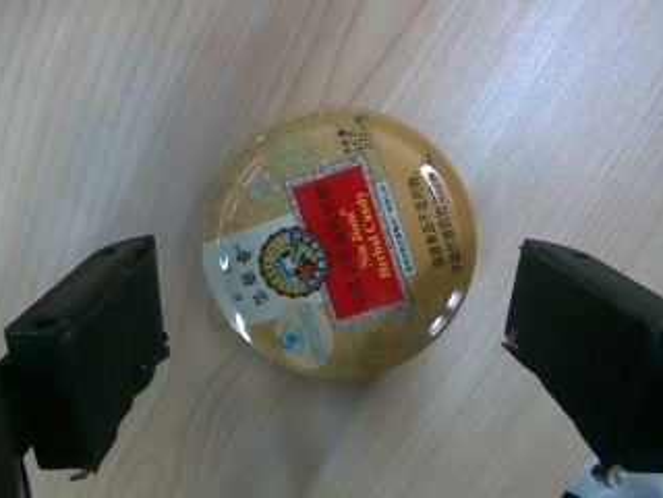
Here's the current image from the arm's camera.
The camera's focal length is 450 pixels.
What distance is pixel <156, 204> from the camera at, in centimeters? The camera is 13.6 centimeters from pixel <156, 204>.
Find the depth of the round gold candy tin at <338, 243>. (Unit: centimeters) It's 11.6 centimeters away.
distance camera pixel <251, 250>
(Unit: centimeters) Depth: 11.6 centimeters.
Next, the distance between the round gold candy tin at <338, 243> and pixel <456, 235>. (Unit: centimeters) About 3.0 centimeters apart.
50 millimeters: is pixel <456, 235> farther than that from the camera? yes
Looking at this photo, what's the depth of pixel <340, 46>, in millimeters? About 130 millimeters.
